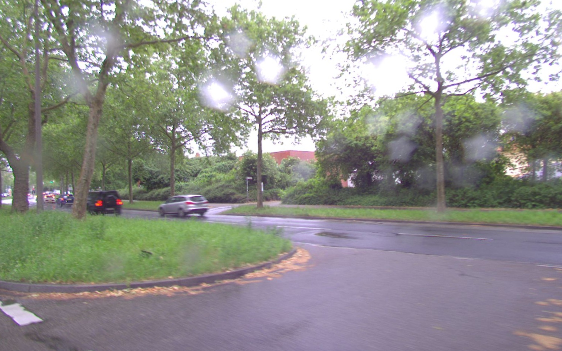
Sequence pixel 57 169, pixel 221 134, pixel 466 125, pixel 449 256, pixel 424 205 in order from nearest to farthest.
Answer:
1. pixel 449 256
2. pixel 466 125
3. pixel 424 205
4. pixel 221 134
5. pixel 57 169

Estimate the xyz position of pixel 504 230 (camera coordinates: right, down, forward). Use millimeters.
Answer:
(8395, 2004, 13671)

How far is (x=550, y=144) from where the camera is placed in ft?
66.3

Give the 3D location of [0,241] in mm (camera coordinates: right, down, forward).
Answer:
(-5803, 1332, 7775)

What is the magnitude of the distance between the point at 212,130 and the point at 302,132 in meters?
9.91

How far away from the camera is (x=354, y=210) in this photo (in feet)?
73.2

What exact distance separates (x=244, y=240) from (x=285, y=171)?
3665 cm

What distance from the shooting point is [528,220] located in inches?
559

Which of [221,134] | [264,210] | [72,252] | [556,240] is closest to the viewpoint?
[72,252]

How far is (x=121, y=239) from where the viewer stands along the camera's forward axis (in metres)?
8.40

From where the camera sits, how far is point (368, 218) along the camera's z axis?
18.6m

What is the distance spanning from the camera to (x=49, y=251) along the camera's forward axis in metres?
7.85

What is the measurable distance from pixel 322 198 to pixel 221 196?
1354 centimetres

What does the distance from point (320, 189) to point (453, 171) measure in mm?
11535

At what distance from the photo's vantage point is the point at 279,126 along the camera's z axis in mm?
25484

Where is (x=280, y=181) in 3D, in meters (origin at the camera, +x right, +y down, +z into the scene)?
(-0.01, 0.69, 43.68)

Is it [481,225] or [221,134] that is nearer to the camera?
[481,225]

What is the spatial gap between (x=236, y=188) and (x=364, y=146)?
17.1 metres

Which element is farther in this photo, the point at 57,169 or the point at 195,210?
the point at 57,169

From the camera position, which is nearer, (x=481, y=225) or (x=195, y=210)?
(x=481, y=225)

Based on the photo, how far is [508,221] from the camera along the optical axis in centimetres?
1452

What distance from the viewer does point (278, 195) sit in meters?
39.8

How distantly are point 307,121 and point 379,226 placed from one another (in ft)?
40.6
